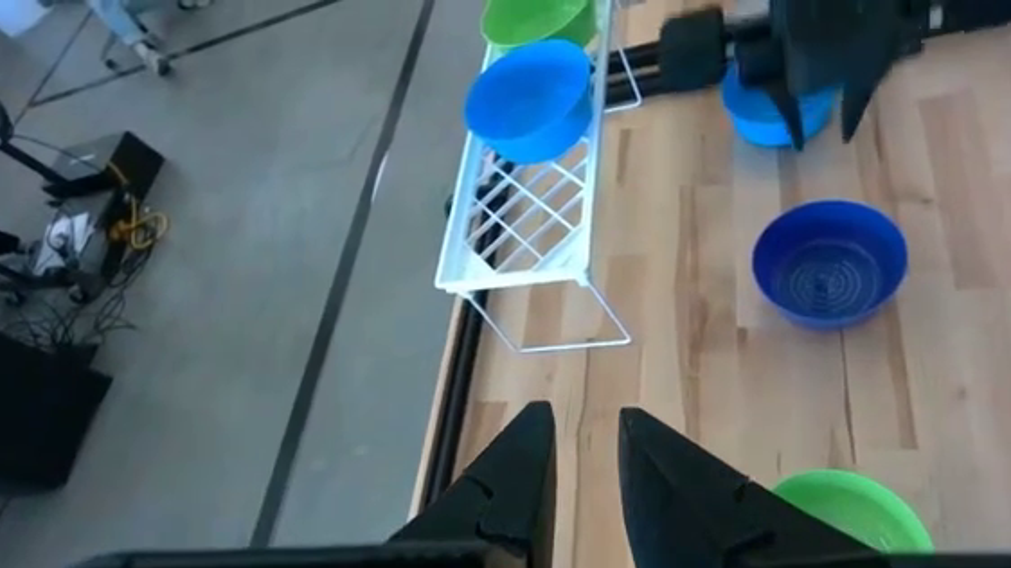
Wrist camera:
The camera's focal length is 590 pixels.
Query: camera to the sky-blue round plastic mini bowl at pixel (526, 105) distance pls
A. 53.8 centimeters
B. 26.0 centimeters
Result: A. 53.8 centimeters
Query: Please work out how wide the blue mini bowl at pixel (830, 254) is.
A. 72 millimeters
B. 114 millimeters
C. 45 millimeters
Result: B. 114 millimeters
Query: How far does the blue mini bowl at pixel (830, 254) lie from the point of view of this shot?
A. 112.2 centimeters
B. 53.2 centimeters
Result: B. 53.2 centimeters
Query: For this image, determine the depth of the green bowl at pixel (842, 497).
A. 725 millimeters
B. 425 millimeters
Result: B. 425 millimeters
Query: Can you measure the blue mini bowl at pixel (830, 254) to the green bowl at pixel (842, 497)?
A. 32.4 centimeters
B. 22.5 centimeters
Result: B. 22.5 centimeters
